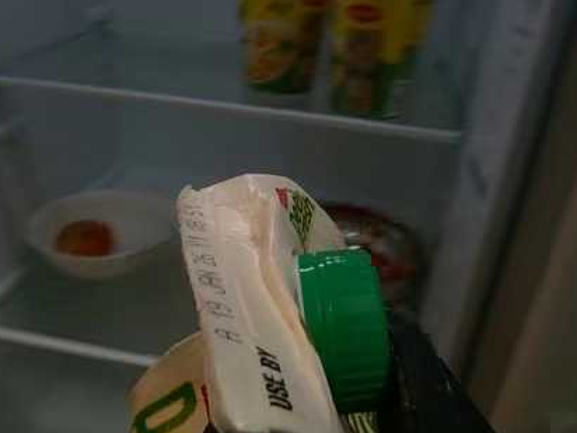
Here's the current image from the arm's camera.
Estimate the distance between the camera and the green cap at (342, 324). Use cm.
8.2 centimeters
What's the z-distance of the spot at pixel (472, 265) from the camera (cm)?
38.5 centimeters
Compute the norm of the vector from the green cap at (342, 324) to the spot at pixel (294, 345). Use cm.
1.0 centimeters
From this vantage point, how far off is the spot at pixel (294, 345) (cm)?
7.6 centimeters
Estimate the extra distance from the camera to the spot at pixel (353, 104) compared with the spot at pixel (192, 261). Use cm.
37.9 centimeters
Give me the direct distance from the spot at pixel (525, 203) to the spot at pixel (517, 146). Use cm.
3.8 centimeters
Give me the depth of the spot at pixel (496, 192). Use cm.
35.8 centimeters
